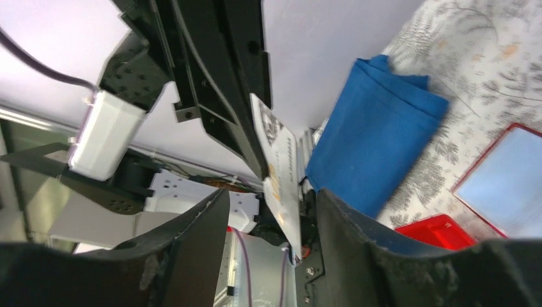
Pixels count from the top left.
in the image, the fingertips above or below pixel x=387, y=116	below
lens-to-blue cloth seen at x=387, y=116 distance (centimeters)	45
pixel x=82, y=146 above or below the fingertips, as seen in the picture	above
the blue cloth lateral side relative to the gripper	right
